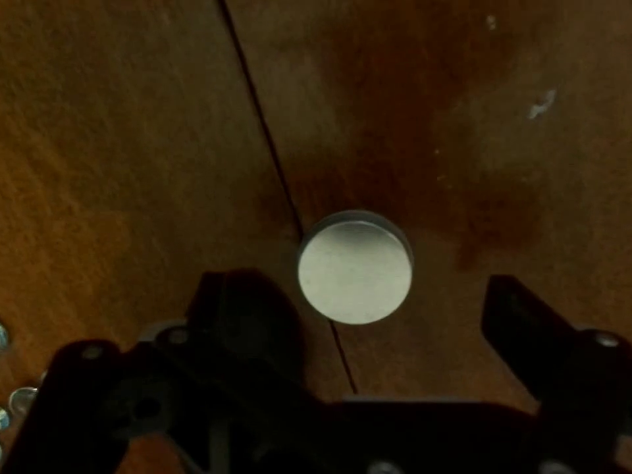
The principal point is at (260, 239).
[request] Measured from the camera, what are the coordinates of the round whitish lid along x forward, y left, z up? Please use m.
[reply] (0.176, -0.034, -0.007)
